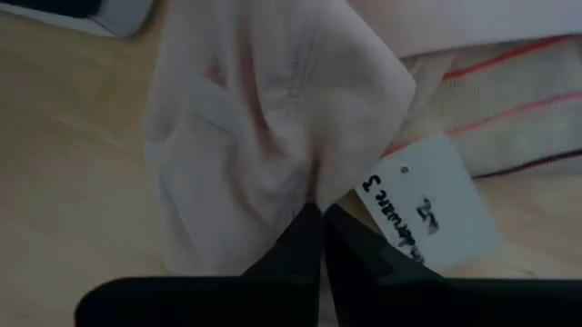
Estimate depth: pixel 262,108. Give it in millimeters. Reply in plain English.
It's about 106 mm away.
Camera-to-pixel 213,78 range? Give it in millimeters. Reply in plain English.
About 110 mm from the camera.
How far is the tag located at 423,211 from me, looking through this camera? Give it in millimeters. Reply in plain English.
Approximately 107 mm.
